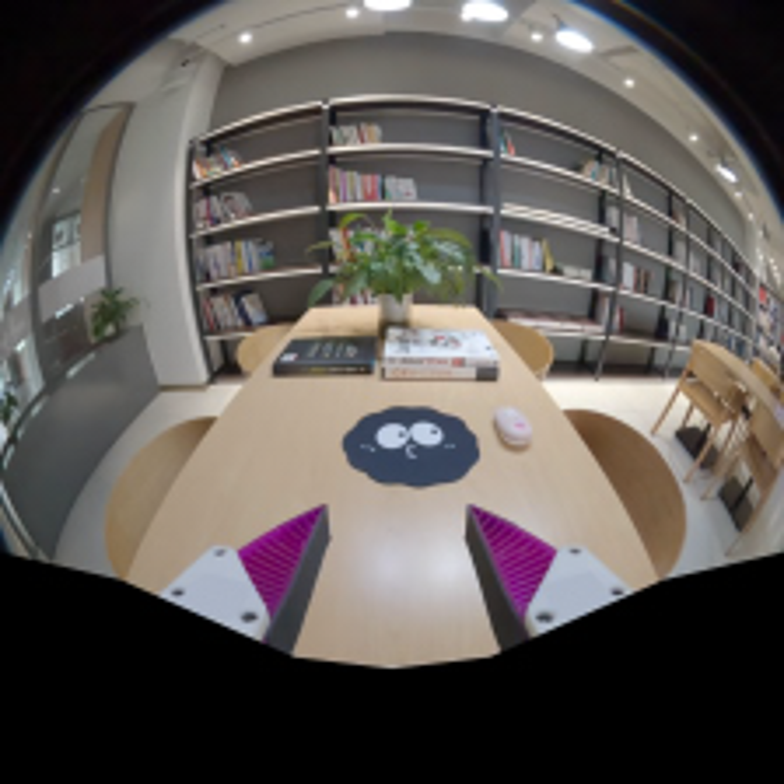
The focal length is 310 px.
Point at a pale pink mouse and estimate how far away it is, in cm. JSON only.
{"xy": [516, 428], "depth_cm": 46.9}
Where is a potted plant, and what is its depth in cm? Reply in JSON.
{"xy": [397, 257], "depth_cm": 73.6}
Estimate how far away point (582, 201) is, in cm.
176.1
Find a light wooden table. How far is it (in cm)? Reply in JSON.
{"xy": [211, 456], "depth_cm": 45.4}
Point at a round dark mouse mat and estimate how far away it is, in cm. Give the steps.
Pixel: (411, 446)
Endpoints: (344, 446), (477, 446)
Apparent span = 477 − 344 = 133 px
Physical span ≈ 21.6 cm
Depth = focal length × physical span ÷ apparent span = 310 × 21.6 ÷ 133 = 50.3 cm
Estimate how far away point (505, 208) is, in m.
1.659
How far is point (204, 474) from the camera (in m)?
0.415
